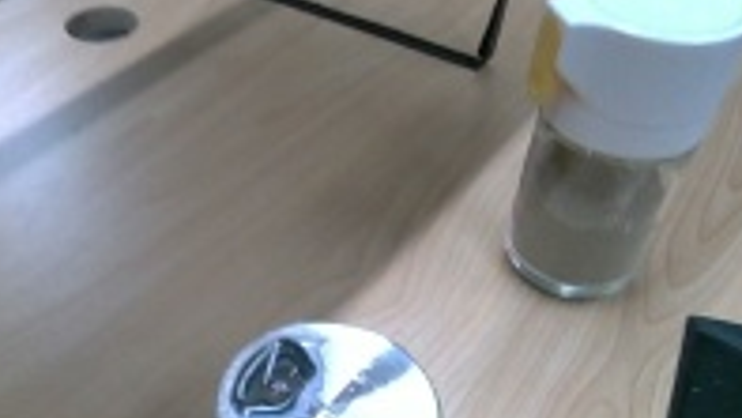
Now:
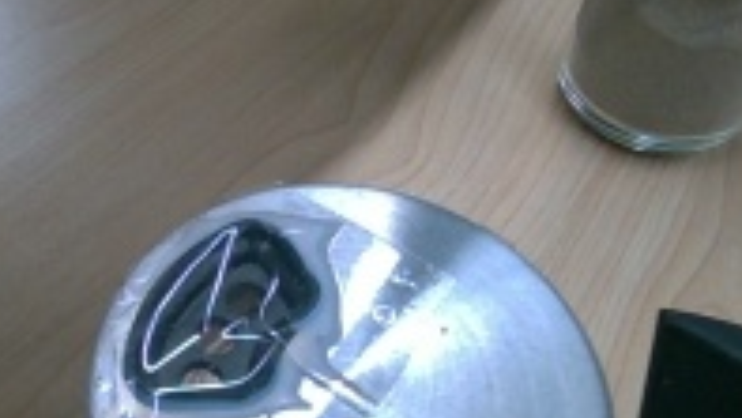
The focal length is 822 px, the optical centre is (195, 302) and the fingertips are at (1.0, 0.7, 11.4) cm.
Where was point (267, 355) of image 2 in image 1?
[293, 396]
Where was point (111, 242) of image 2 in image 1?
[196, 353]
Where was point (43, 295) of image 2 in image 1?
[152, 387]
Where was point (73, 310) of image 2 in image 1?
[174, 396]
